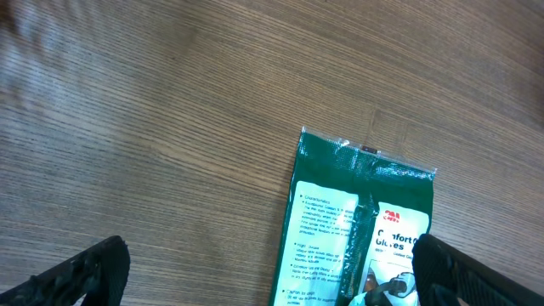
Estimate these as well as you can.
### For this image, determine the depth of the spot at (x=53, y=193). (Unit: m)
Approximately 0.176 m.

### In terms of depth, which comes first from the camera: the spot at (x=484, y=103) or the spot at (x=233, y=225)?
The spot at (x=233, y=225).

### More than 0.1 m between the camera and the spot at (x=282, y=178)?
Yes.

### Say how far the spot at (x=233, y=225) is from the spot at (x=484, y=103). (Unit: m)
Approximately 0.283 m.

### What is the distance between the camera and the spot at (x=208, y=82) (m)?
Approximately 0.208 m.

